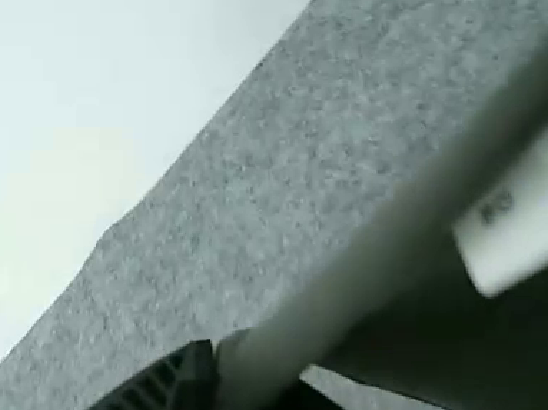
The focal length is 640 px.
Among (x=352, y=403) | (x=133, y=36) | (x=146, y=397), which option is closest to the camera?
(x=146, y=397)

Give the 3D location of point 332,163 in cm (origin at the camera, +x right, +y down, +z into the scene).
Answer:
(2.8, -1.9, 30.8)

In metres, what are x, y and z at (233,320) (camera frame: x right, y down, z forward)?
(-0.019, 0.056, 0.310)

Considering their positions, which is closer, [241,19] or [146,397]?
[146,397]

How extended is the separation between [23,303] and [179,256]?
0.376ft

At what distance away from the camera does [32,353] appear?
391 millimetres

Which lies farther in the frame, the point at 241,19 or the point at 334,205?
the point at 241,19

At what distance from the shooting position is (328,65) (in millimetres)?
331

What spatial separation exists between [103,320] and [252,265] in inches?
4.16

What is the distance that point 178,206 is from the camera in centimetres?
35.9

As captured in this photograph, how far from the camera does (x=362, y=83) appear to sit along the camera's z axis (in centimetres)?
31.5

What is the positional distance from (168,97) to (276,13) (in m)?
0.074

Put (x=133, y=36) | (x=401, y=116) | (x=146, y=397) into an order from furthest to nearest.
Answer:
(x=133, y=36) > (x=401, y=116) > (x=146, y=397)

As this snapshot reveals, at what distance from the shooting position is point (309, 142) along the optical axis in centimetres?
32.1

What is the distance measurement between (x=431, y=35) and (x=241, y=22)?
0.343 feet

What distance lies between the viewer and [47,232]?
1.204 ft

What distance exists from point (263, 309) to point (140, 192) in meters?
0.122

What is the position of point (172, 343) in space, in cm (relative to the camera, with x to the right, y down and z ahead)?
(-5.2, 7.1, 32.7)

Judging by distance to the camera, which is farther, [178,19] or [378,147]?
[178,19]

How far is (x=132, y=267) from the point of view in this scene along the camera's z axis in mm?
363

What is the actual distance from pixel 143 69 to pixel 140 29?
21 millimetres

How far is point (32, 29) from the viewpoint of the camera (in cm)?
30.2

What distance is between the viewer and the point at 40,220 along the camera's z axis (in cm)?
36.1
